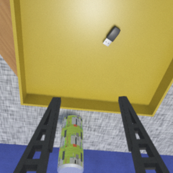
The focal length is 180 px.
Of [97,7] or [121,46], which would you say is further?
[121,46]

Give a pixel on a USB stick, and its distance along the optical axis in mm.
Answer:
(111, 35), 303 mm

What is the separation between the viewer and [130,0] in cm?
27.8

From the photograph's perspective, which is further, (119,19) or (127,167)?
(127,167)

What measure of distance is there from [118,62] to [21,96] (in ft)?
0.678

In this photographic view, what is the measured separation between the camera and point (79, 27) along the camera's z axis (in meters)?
0.302

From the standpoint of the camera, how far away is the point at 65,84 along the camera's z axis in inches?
14.91

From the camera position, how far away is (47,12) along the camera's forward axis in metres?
0.287

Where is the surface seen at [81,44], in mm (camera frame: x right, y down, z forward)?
(-9, -77, 323)

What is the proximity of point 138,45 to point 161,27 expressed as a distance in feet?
0.158

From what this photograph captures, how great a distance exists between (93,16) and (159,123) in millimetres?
337

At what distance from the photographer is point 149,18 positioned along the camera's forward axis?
0.969 ft

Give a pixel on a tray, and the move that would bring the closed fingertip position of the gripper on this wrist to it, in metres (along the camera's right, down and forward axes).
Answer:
[94, 67], offset (0.014, -0.047, 0.219)

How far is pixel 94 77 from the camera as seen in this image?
369mm

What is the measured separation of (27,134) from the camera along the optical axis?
488 millimetres

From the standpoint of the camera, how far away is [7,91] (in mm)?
391

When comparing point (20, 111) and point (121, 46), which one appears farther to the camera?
point (20, 111)

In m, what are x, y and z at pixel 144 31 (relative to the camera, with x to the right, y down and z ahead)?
(0.104, -0.097, 0.310)

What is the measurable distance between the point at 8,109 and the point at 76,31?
0.258 metres

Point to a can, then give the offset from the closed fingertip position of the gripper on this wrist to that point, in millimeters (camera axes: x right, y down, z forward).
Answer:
(71, 145), offset (-34, 115, 235)
